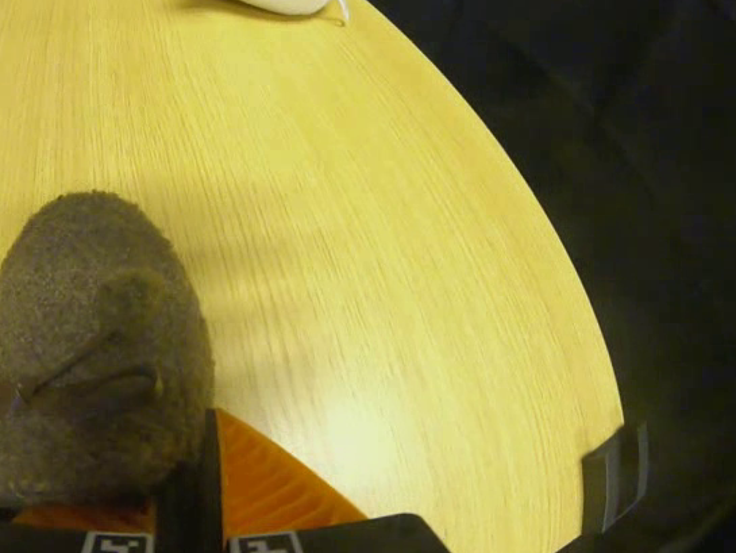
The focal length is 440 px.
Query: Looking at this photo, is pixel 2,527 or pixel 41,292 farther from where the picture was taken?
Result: Pixel 41,292
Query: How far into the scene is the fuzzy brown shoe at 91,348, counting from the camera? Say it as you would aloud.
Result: Ten centimetres
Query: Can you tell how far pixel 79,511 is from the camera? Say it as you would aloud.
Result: Seven centimetres
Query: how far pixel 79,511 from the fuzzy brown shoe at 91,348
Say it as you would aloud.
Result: Five centimetres
